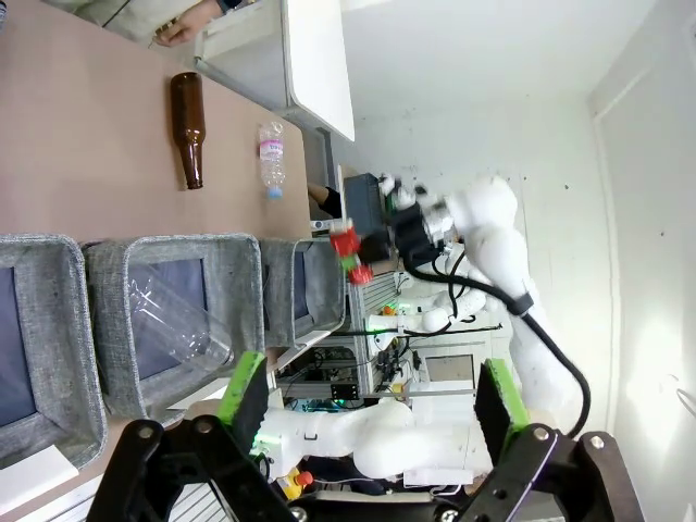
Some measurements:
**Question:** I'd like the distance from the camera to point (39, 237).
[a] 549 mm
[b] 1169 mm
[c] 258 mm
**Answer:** c

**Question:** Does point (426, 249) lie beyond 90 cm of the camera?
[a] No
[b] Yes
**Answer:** a

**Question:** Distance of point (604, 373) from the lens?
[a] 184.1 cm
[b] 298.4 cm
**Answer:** b

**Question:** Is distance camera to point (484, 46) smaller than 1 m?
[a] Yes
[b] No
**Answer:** b

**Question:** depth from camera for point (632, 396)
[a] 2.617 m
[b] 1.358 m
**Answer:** a

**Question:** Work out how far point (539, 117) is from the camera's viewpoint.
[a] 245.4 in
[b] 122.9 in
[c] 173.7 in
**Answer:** b

